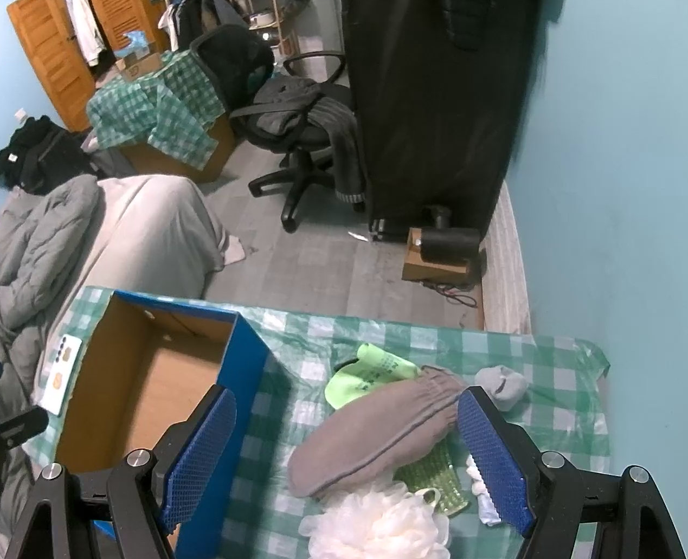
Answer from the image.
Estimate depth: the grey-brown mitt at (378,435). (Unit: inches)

Depth: 11.7 inches.

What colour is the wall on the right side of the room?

Light blue

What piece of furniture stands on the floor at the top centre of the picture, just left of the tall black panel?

It is a black office chair on a swivel base.

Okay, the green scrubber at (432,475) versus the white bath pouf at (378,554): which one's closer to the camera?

The white bath pouf, by the look of it.

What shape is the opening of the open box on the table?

Rectangular

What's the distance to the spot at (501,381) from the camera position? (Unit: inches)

Around 13.2 inches.

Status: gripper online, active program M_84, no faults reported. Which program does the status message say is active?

M_84

